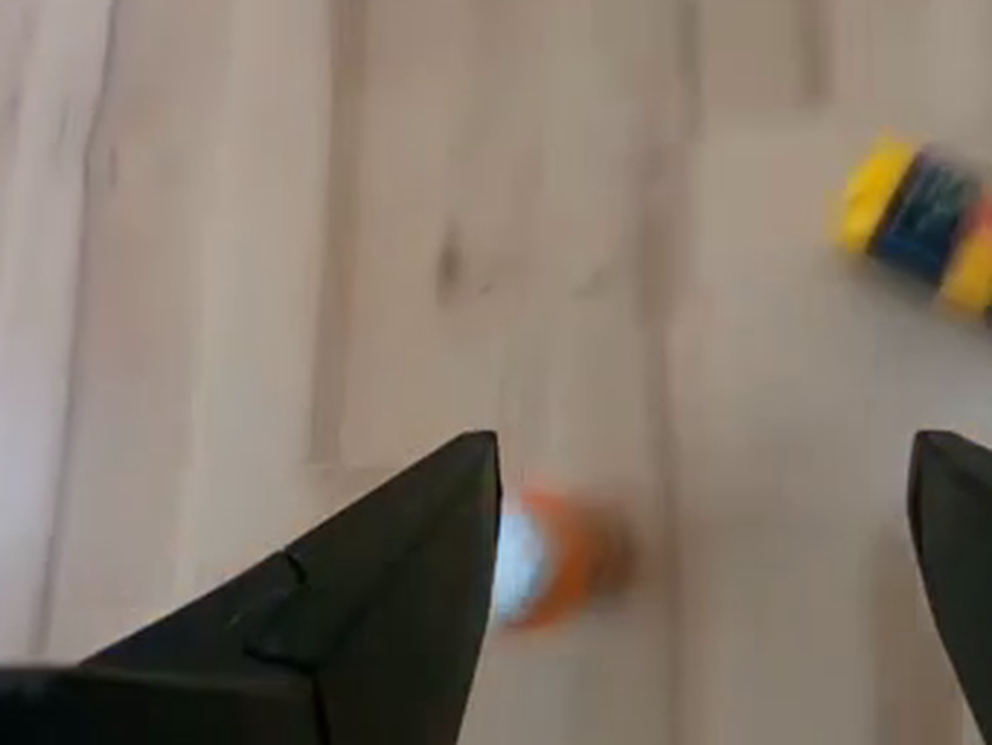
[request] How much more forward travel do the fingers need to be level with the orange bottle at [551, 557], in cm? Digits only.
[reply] 7.8
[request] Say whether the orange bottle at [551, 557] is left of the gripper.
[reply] Yep.
